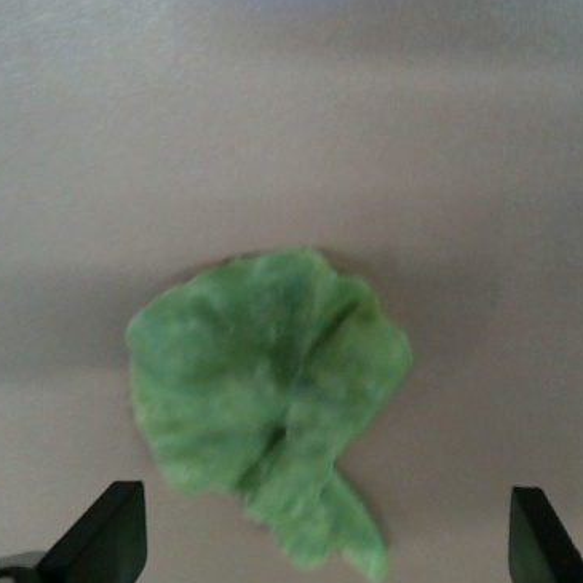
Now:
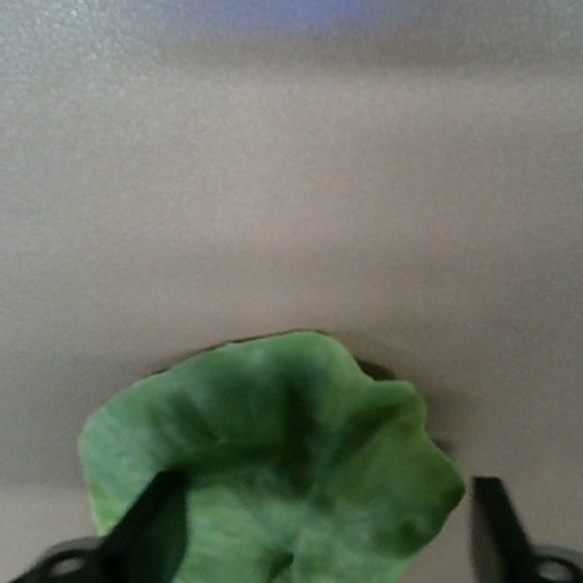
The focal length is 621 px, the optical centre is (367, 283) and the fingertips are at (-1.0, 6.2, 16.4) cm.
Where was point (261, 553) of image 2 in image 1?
[260, 425]
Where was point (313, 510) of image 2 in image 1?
[300, 386]
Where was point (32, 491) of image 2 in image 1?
[84, 380]
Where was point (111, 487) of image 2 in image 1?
[147, 375]
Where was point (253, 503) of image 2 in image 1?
[253, 387]
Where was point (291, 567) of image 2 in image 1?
[284, 436]
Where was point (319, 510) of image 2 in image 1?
[304, 386]
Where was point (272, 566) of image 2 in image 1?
[269, 437]
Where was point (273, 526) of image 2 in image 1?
[269, 404]
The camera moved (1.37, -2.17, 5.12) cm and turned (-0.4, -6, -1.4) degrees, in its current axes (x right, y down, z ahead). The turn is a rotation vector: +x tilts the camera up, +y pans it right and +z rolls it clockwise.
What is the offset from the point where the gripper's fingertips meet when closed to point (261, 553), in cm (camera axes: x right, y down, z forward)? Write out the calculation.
Same point in image 1: (260, 425)
Lens distortion: small
Corrected for the turn = (260, 425) rotated by (0.4, 6, 1.4) degrees = (323, 417)
Parallax in y = 417 - 553 = -136 px
Pixels from centre = 417 - 283 = 134 px
Depth = (focal length * move down - pixels from centre * move ahead) / parallax = (621 * (-2.17) - 134 * 5.12) / (-136) = (-1347.57 - 686.08) / (-136) = -2033.65 / (-136) = 15.0 cm
Right of the camera = (x - centre x) * depth / focal length = (261 - 367) * 15.0 / 621 = -2.6 cm
Down from the camera = (y - centre y) * depth / focal length = (553 - 283) * 15.0 / 621 = 6.5 cm
Offset = (right, down, depth) - fingertips = (-2.6, 6.5, 15.0) - (-1.0, 6.2, 16.4) = (-1.6, 0.3, -1.4) cm
Would the fingertips close on that exact spot? yes
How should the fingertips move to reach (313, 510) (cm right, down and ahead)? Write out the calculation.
Same point in image 1: (300, 386)
Lens distortion: small
Corrected for the turn = (300, 386) rotated by (0.4, 6, 1.4) degrees = (363, 380)
Parallax in y = 380 - 510 = -130 px
Pixels from centre = 380 - 283 = 97 px
Depth = (focal length * move down - pixels from centre * move ahead) / parallax = (621 * (-2.17) - 97 * 5.12) / (-130) = (-1347.57 - 496.64) / (-130) = -1844.21 / (-130) = 14.2 cm
Right of the camera = (x - centre x) * depth / focal length = (313 - 367) * 14.2 / 621 = -1.2 cm
Down from the camera = (y - centre y) * depth / focal length = (510 - 283) * 14.2 / 621 = 5.2 cm
Offset = (right, down, depth) - fingertips = (-1.2, 5.2, 14.2) - (-1.0, 6.2, 16.4) = (-0.2, -1.0, -2.2) cm
Would the fingertips close on that exact spot? maybe
